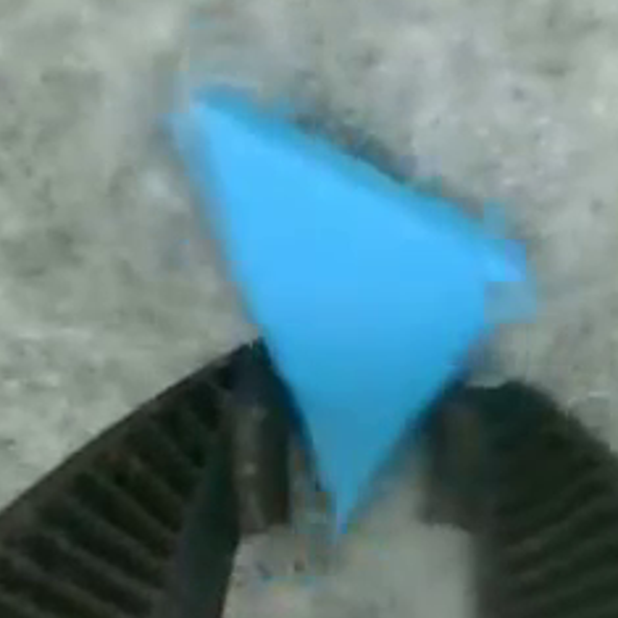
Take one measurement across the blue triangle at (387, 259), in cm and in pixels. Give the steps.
Actual size ~ 2.5 cm
Edges: (250, 318), (492, 216)
Size in the image = sqrt((492 - 250)**2 + (318 - 216)**2) = 263 px
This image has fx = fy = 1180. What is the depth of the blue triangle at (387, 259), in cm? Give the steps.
Depth = focal length * actual size / size in the image = 1180 * 2.5 / 263 = 11.2 cm
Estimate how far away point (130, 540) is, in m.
0.097
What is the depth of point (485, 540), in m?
0.100
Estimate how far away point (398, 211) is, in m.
0.103
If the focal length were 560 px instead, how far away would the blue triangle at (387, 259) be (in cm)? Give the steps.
Depth = focal length * actual size / size in the image = 560 * 2.5 / 263 = 5.3 cm
